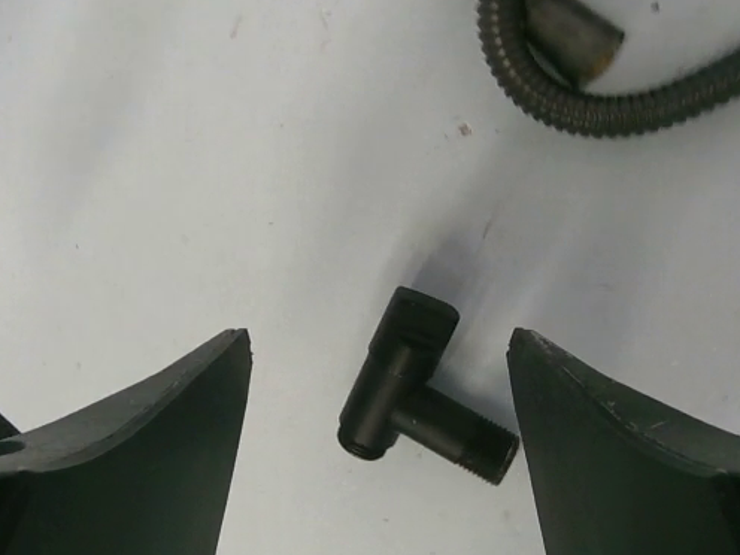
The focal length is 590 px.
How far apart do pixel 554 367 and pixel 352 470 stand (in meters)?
0.150

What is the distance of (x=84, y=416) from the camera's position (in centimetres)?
8.9

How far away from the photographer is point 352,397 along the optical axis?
8.50 inches

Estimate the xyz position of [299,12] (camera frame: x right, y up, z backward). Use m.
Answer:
(-0.028, 0.103, -0.226)

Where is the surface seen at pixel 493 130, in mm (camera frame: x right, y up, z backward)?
(43, 52, -205)

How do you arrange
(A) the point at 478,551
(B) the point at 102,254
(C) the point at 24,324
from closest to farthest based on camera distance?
(A) the point at 478,551
(B) the point at 102,254
(C) the point at 24,324

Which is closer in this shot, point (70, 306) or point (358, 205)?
point (358, 205)

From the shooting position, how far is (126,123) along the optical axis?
26.2cm

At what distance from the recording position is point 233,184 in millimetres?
245

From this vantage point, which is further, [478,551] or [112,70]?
[112,70]

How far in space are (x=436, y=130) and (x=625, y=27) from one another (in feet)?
0.230

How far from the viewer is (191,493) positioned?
0.105 metres

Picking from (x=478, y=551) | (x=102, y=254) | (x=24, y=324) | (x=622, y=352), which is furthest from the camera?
(x=24, y=324)

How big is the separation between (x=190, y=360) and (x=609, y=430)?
7.8 centimetres

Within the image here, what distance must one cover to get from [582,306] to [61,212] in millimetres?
240

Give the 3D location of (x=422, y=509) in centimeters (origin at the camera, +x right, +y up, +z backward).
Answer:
(2.1, -9.2, -23.0)

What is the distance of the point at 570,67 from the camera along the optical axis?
180 mm

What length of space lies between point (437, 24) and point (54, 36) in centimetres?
18.4

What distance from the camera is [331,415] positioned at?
0.789 ft

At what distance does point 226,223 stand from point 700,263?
18.0cm

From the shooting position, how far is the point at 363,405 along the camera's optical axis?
0.211m

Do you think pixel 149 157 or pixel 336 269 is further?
pixel 149 157

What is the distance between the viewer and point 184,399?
102 millimetres
